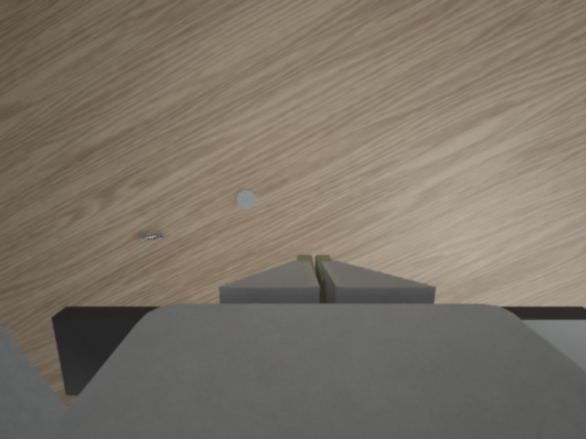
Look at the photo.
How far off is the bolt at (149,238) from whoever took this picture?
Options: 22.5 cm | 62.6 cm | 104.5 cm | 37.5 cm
37.5 cm
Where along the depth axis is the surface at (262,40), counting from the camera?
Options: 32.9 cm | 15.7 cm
32.9 cm
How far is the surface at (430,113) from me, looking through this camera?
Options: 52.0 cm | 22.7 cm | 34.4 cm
34.4 cm
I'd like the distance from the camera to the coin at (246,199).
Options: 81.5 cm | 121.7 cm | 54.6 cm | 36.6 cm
36.6 cm
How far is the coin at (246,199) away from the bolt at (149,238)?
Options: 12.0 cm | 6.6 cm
12.0 cm
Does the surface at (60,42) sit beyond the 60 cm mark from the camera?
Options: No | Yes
No
